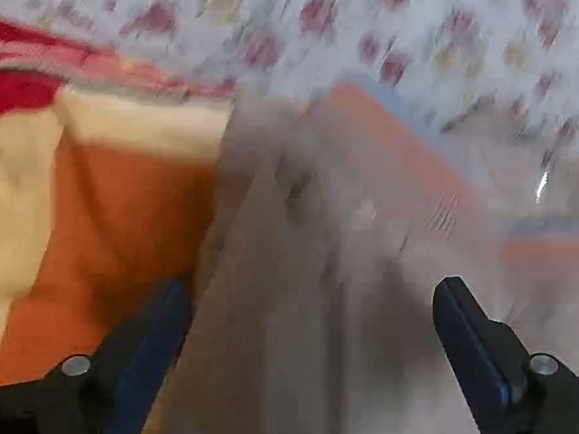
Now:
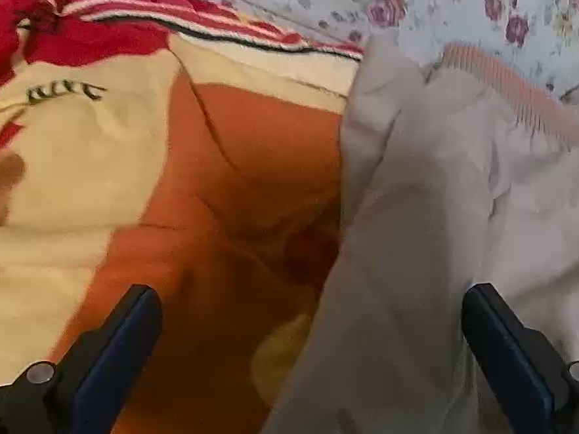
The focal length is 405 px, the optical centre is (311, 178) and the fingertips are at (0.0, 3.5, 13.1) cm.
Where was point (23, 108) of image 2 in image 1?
out of view
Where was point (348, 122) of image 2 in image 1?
[218, 179]
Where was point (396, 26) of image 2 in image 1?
[269, 71]
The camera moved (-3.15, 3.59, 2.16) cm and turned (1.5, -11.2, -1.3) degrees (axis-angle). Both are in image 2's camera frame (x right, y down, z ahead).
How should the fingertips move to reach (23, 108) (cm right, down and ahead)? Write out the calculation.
Match in image 1: out of view, so can't triangulate
Depth ~ 17.8 cm
Right of the camera ~ -15.7 cm
Down from the camera ~ -3.8 cm
From the fingertips = (right, down, depth) - fingertips = (-15.7, -3.8, 17.8) - (0.0, 3.5, 13.1) = (-15.7, -7.3, 4.7) cm
Is that point where the fingertips would close? no
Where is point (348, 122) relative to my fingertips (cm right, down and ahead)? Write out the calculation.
Match in image 1: (218, 179)
Lens distortion: small
With the camera's turn undone = (218, 179) rotated by (-1.5, 11.2, 1.3) degrees = (299, 188)
Shift in y = 188 - 122 = 66 px
Pixels from centre = 188 - 178 = 10 px
Depth = (focal length * move down - pixels from centre * move ahead) / shift = (405 * 3.59 - 10 * 2.16) / 66 = (1453.95 - 21.6) / 66 = 1432.35 / 66 = 21.7 cm
Right of the camera = (x - centre x) * depth / focal length = (348 - 311) * 21.7 / 405 = 2.0 cm
Down from the camera = (y - centre y) * depth / focal length = (122 - 178) * 21.7 / 405 = -3.0 cm
From the fingertips = (right, down, depth) - fingertips = (2.0, -3.0, 21.7) - (0.0, 3.5, 13.1) = (2.0, -6.5, 8.6) cm
Is that point where the fingertips would close? no
